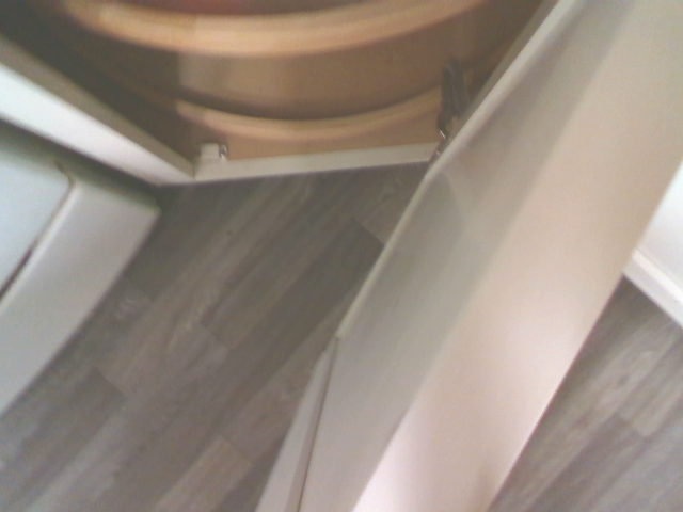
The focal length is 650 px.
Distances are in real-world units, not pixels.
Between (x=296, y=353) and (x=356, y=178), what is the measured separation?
26.0 cm

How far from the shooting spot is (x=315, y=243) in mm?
908

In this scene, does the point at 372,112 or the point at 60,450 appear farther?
the point at 60,450

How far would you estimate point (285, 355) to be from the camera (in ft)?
2.97

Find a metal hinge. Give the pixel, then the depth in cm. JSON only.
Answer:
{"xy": [450, 107], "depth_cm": 72.1}

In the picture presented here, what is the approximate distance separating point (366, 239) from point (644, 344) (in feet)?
1.32

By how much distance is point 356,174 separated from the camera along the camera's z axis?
2.978ft

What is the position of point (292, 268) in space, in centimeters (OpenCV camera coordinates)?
(-7.0, 2.5, 90.8)

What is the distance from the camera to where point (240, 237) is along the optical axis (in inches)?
35.88

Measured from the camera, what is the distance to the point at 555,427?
886 millimetres

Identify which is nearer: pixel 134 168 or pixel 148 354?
pixel 134 168

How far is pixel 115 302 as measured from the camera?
0.91 meters

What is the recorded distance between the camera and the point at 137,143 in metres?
0.60

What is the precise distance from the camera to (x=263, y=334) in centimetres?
90.6

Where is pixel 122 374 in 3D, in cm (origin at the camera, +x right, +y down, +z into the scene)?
(-30.8, 17.4, 90.8)

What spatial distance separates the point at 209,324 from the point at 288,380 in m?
0.14

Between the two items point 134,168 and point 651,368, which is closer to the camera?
point 134,168

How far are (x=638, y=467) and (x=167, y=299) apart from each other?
686 millimetres
